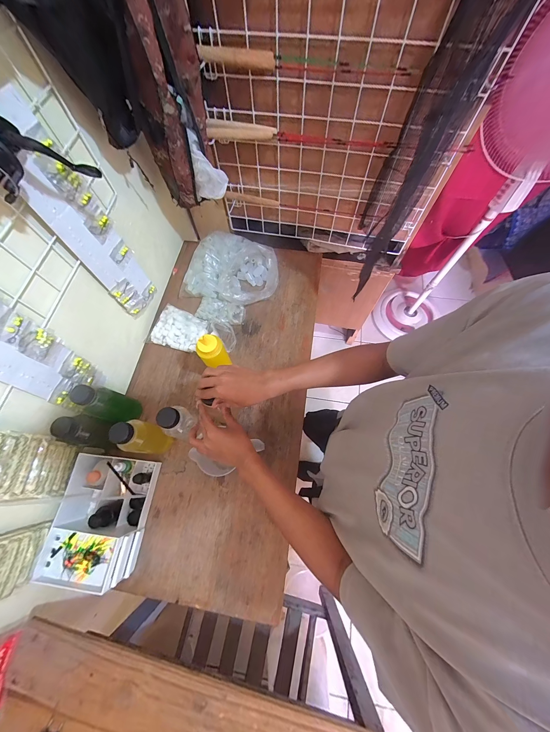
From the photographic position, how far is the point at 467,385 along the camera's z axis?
0.226 metres

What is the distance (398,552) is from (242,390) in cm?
29.5

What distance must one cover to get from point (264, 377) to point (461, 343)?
0.282m

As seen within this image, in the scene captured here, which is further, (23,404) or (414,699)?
(23,404)

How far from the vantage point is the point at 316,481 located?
1.969ft

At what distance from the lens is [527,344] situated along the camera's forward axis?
0.679 feet

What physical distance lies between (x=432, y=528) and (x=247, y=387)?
0.303 metres

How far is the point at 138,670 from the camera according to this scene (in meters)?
0.421

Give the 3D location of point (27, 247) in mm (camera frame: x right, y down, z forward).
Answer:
(-400, -192, 404)

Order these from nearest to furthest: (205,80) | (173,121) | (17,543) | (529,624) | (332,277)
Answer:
(529,624), (17,543), (173,121), (205,80), (332,277)

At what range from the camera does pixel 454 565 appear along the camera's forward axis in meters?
0.181

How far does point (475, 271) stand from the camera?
1.447 m

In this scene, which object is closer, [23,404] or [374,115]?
[23,404]

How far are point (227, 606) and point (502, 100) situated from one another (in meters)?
1.241

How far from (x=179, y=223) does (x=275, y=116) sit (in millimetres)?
492

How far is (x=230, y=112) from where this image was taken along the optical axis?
584 millimetres

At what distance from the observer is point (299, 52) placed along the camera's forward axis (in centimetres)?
47.8

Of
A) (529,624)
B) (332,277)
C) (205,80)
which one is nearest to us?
(529,624)

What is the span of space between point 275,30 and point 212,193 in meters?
0.291

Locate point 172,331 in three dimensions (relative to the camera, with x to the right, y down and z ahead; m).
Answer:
(-0.298, -0.100, 0.723)

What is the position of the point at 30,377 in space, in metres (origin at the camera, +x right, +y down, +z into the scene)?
(-0.415, 0.019, 0.424)

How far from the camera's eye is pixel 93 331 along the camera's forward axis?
1.875 feet
